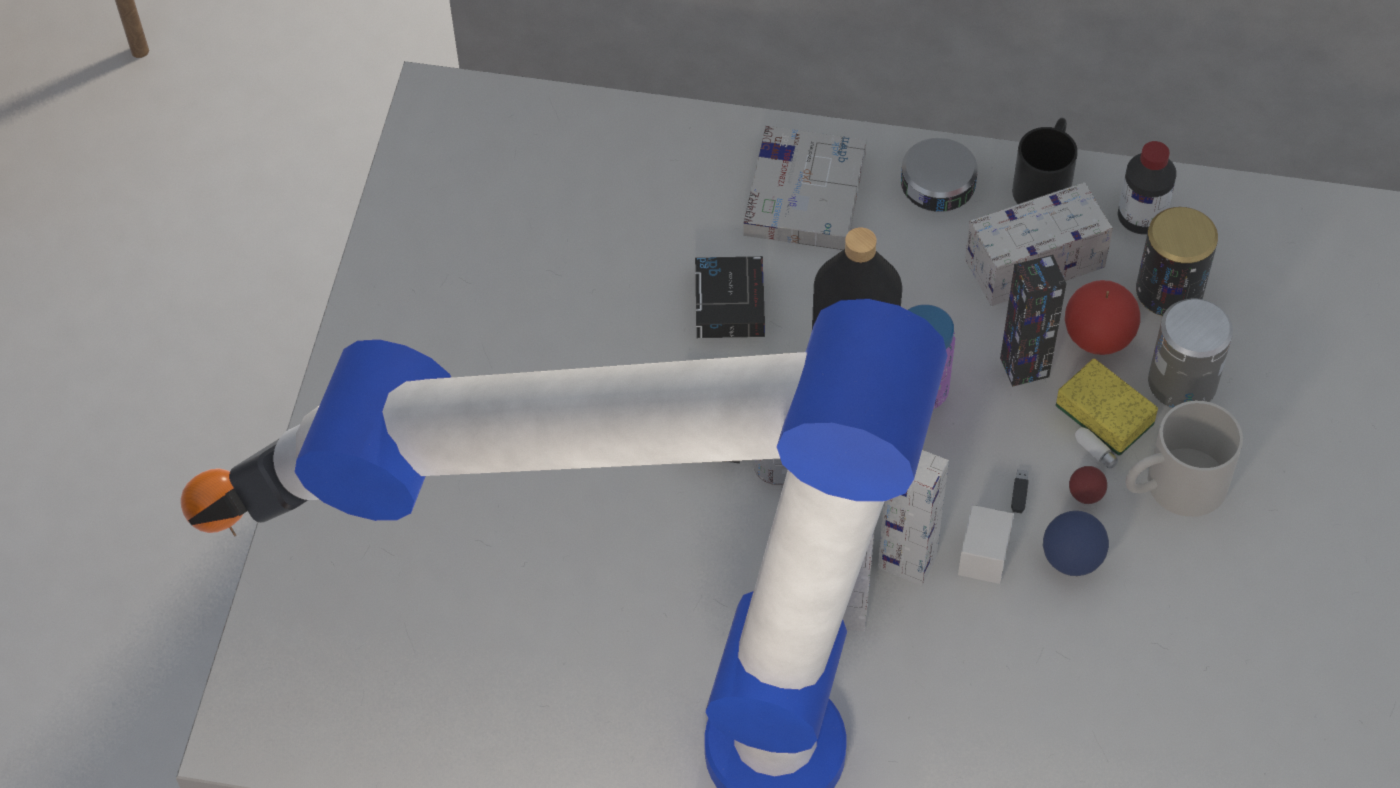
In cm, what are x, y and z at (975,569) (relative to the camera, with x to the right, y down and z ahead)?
(28.0, 17.8, 256.2)

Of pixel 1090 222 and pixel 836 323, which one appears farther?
pixel 1090 222

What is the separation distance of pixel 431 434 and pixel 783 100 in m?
1.299

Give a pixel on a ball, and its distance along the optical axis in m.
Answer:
(1075, 543), 2.528 m

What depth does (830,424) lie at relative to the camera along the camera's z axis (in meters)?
1.841

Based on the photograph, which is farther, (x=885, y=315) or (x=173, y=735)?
(x=173, y=735)

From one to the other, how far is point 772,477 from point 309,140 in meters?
1.428

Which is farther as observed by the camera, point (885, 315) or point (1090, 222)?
point (1090, 222)

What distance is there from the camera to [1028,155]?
2832mm

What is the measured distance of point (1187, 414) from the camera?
2.598 m

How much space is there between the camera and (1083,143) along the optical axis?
126.21 inches

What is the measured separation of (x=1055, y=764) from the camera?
2.465 meters

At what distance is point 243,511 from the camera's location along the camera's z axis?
2.246 metres

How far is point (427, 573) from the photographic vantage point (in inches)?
102.04

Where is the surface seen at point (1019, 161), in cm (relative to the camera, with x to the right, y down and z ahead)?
(35.3, -25.7, 278.5)

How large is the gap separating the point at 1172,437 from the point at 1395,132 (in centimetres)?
68.3

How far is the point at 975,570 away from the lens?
256.3 cm

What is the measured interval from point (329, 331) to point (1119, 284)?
0.858 metres
